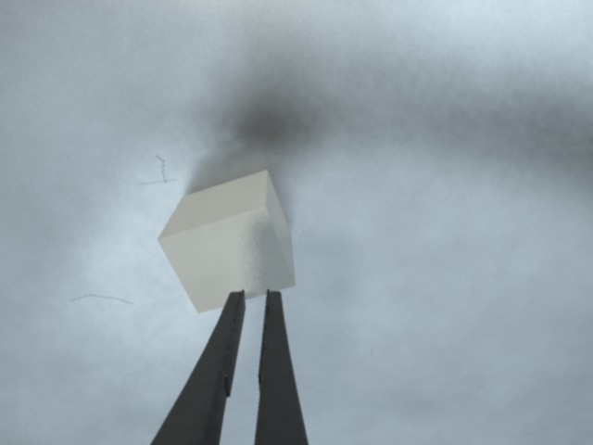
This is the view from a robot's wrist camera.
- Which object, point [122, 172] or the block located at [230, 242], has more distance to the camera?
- Point [122, 172] is farther.
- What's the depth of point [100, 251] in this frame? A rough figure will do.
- Point [100, 251] sits about 0.15m away.
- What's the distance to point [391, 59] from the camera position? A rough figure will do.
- Around 0.12m.
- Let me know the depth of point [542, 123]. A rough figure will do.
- The camera is 0.13m from point [542, 123].
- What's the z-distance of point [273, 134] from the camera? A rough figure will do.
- It's roughly 0.13m from the lens.
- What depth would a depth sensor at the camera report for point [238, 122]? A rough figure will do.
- Roughly 0.13m from the viewpoint.
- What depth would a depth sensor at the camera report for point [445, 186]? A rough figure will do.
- It's roughly 0.14m from the lens.
